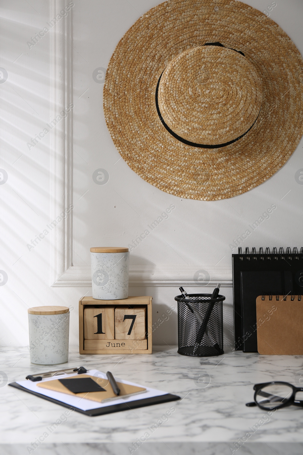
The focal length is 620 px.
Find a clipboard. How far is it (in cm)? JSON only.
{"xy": [106, 407], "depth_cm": 84.7}
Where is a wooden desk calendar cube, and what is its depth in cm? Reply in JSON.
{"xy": [121, 331], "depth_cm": 114.0}
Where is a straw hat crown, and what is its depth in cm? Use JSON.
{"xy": [209, 95], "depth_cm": 115.7}
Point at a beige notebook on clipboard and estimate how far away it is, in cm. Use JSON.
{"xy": [95, 395], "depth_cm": 87.7}
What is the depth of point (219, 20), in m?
1.220
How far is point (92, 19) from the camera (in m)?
1.246
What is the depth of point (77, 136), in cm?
124.5
